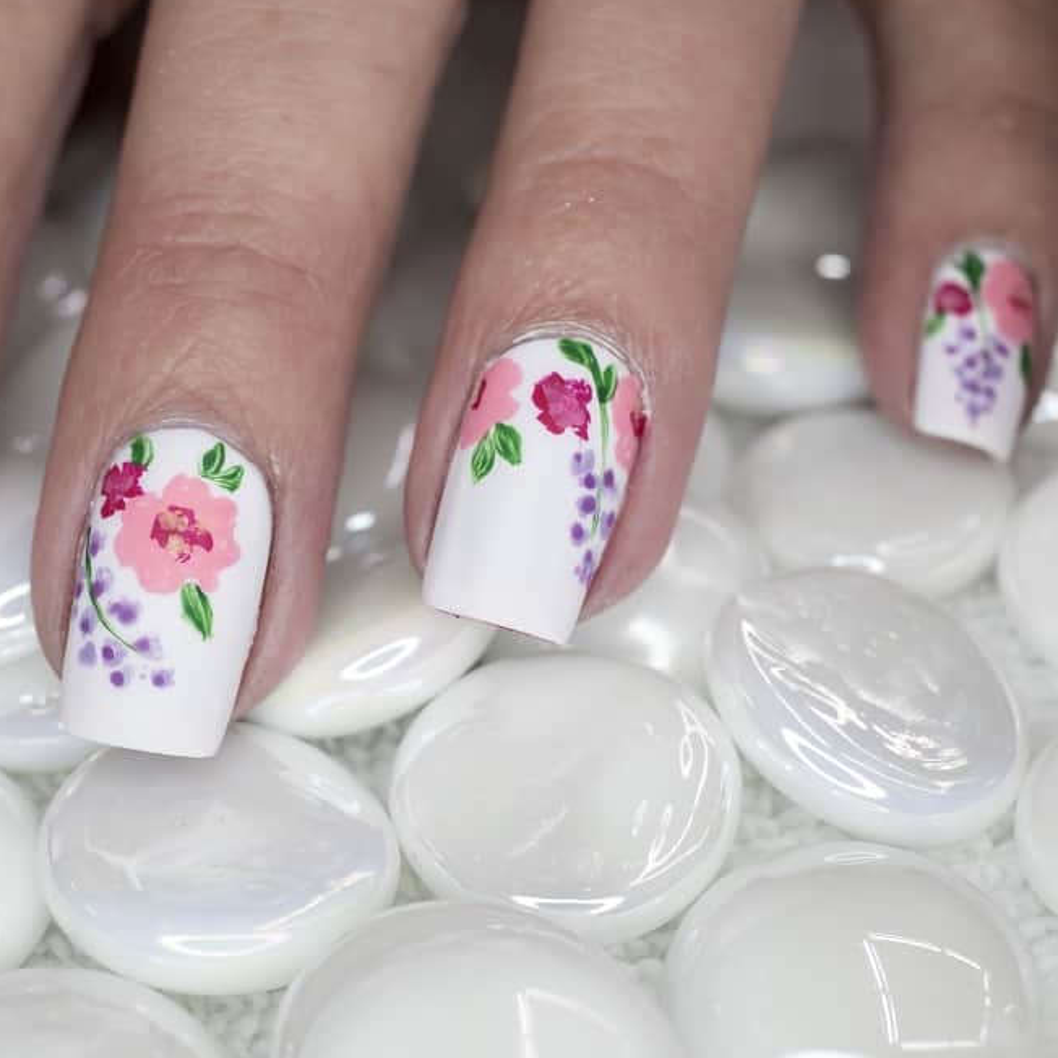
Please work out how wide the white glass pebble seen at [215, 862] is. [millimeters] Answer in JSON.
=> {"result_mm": 18}
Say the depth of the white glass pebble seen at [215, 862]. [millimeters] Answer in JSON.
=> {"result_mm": 141}
